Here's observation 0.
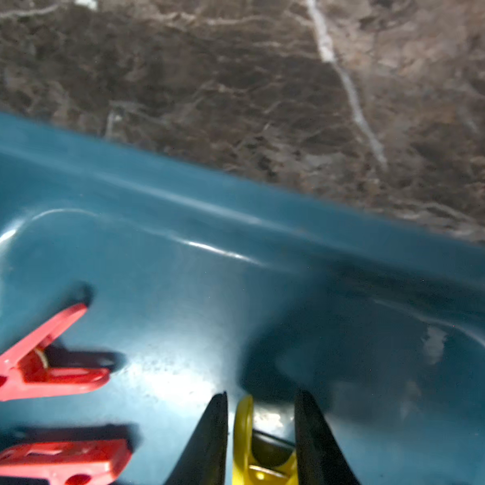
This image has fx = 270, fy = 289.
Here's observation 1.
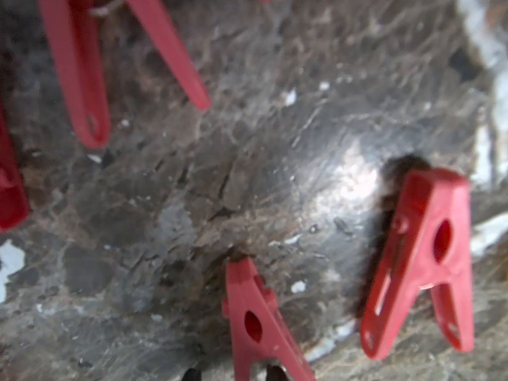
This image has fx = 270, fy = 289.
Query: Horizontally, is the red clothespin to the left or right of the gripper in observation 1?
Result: right
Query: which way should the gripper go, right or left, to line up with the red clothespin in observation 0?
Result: left
